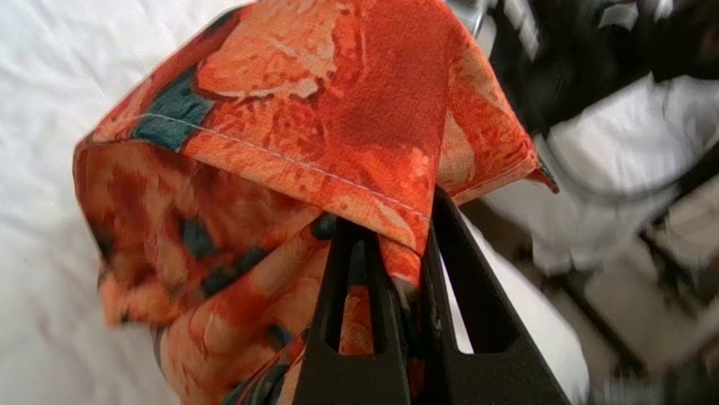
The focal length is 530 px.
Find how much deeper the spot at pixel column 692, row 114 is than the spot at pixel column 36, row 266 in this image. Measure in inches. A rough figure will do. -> 33
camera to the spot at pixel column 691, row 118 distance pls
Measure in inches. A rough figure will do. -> 49
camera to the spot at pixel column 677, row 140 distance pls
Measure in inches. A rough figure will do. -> 47
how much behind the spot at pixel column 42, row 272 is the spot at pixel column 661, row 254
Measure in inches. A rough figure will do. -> 51
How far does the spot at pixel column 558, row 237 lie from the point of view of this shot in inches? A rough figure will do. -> 45
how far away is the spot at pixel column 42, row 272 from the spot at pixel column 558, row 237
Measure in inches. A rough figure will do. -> 39
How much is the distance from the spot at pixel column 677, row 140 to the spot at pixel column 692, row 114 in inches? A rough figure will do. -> 6
